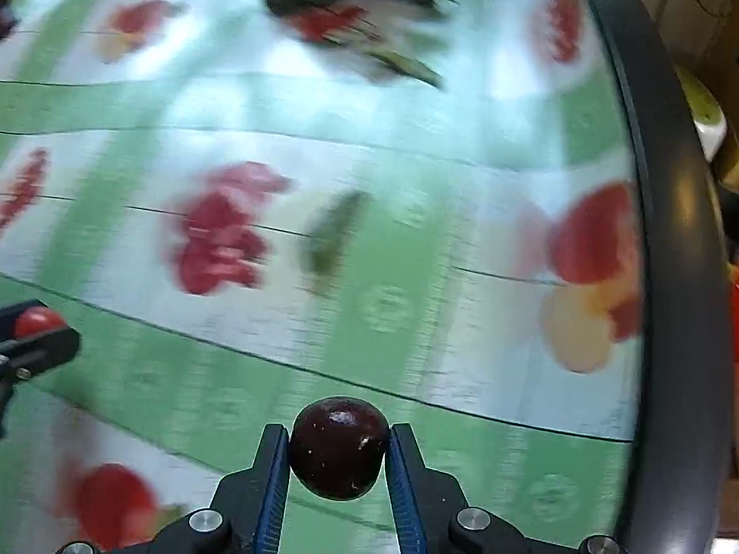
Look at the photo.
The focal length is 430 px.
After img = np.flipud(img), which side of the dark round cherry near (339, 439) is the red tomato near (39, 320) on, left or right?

Left.

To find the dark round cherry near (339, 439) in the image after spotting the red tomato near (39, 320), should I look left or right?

Right.

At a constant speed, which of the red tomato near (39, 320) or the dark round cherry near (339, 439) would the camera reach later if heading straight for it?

The red tomato.

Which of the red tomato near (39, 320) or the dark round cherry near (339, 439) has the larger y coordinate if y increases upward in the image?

The red tomato.

